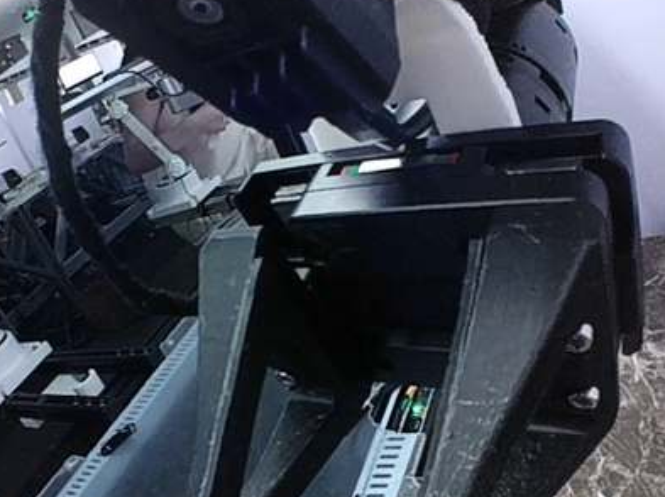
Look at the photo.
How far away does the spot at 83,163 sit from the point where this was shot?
347 cm.
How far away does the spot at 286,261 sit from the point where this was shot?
14 cm.
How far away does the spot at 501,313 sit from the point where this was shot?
10 cm.
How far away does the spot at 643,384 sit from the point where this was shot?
45 cm.
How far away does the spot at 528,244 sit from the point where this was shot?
10 cm.
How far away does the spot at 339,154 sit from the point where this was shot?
15 cm.
